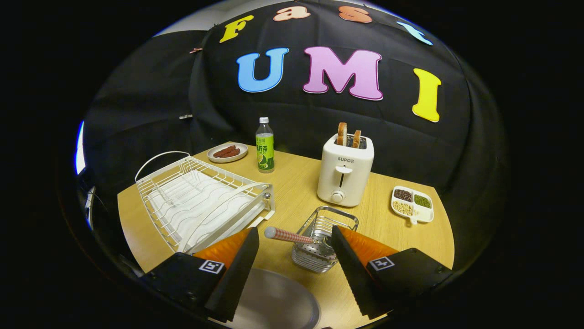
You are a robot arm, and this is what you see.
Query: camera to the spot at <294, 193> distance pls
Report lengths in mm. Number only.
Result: 423
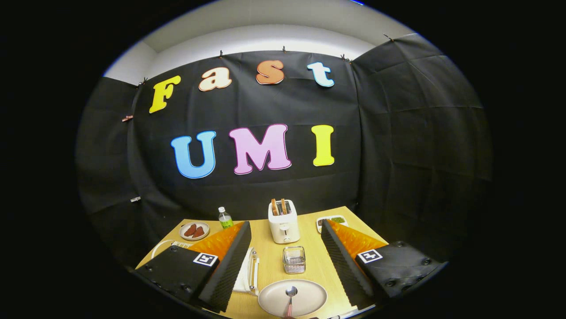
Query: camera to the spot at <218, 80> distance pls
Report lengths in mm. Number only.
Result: 734
